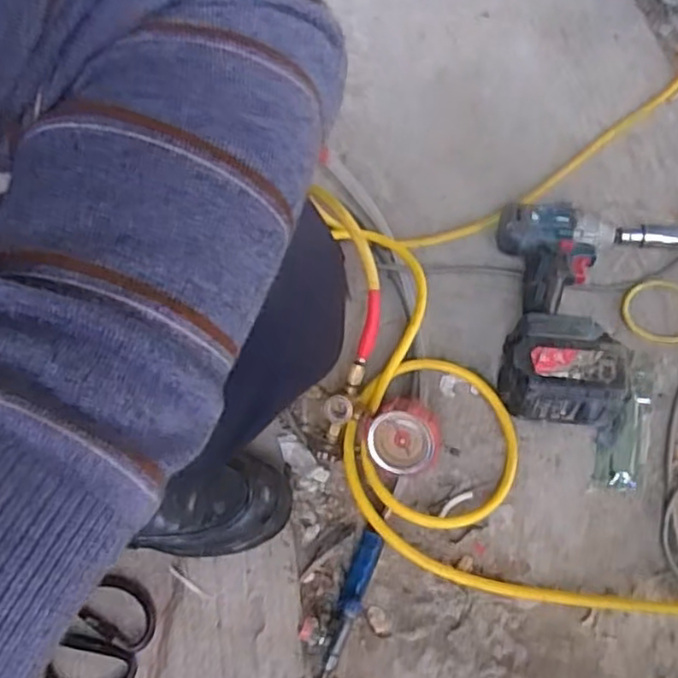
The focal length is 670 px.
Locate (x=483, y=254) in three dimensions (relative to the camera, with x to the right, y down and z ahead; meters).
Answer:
(0.173, -0.100, 0.796)

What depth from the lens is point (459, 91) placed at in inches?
37.10

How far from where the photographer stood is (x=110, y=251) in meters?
0.16

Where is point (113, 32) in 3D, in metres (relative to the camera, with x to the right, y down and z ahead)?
(-0.058, -0.078, 0.180)

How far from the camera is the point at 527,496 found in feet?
2.17

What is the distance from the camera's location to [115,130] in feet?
0.57

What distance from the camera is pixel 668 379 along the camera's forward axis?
2.313ft

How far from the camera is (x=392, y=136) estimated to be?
91.1 cm

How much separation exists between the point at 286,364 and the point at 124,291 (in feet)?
0.47

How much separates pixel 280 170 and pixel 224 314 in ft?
0.14

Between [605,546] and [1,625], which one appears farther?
[605,546]

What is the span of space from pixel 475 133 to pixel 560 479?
0.48 m

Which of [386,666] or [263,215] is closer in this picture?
[263,215]

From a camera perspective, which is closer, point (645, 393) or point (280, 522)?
point (280, 522)

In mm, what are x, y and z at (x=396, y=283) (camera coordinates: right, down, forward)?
(67, -63, 771)

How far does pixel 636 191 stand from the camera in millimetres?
832

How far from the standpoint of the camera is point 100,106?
0.18 metres

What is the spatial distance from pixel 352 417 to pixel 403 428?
0.187 feet

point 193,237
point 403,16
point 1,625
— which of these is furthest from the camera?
point 403,16

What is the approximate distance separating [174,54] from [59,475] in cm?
11.0

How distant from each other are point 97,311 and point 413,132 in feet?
2.69

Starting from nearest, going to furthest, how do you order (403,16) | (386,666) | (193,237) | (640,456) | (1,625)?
(1,625)
(193,237)
(386,666)
(640,456)
(403,16)

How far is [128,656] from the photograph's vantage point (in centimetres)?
59.3
